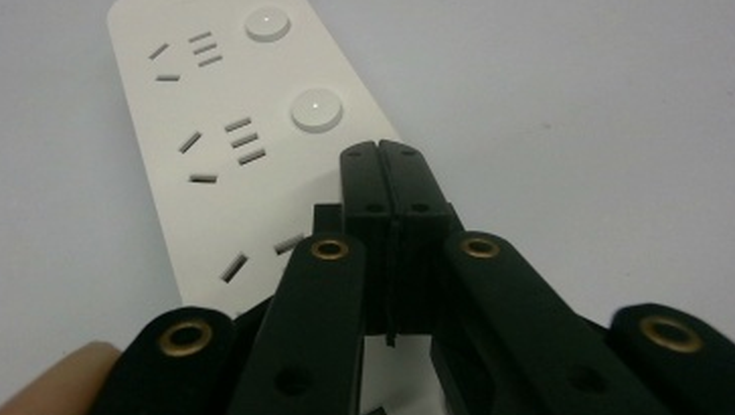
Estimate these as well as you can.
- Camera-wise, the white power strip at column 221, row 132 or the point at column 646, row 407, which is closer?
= point at column 646, row 407
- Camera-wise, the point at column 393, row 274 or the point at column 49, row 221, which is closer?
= point at column 393, row 274
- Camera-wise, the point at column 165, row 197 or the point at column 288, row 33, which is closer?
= point at column 165, row 197
